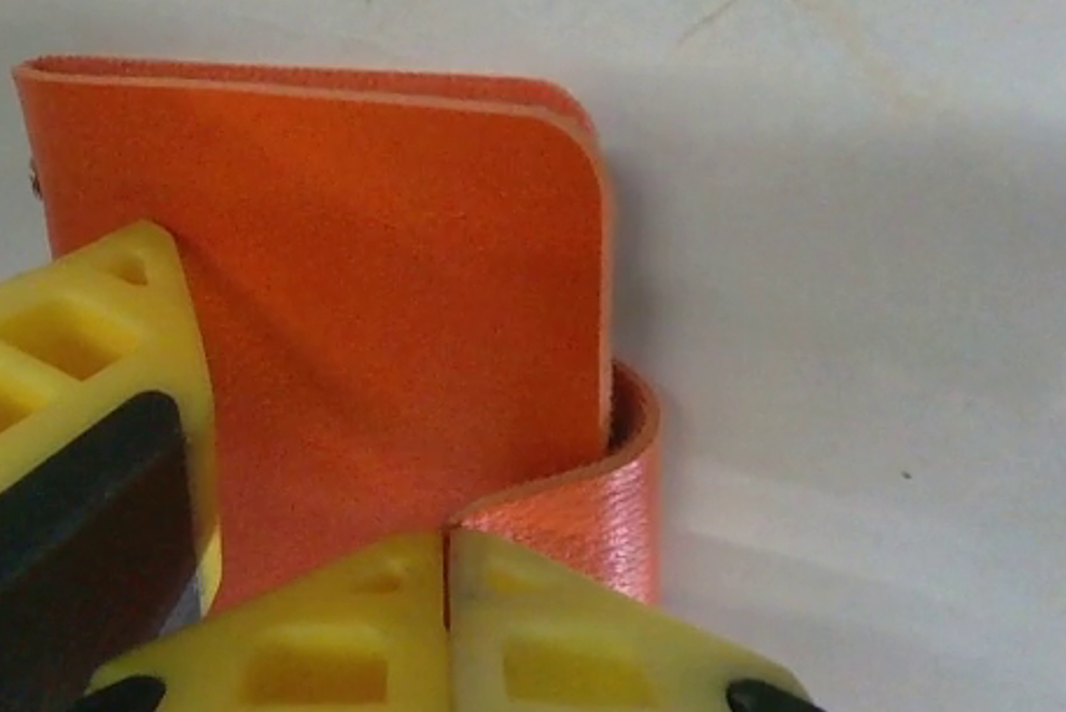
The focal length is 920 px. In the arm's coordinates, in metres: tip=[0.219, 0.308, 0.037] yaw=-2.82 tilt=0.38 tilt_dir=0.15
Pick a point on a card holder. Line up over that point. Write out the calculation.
Card holder: at (369, 274)
Going straight down, the gripper lands at: (488, 502)
Offset right in the picture: about -0.014 m
Offset up in the picture: about 0.027 m
Picture right, in the arm's axes = (cos(yaw), sin(yaw)) = (cos(-2.82), sin(-2.82)) = (-0.949, -0.316)
Picture up, in the arm's axes = (-sin(yaw), cos(yaw)) = (0.316, -0.949)
Move = offset right * picture right + offset up * picture up = -0.014 * (-0.949, -0.316) + 0.027 * (0.316, -0.949) = (0.022, -0.021) m
Target = tip + move = (0.219, 0.308) + (0.022, -0.021) = (0.241, 0.287) m
Distance to move = sqrt(0.022^2 + (-0.021)^2) = 0.030 m
Lined up before the move (within 0.02 m)? 0.030 >= 0.02, so no
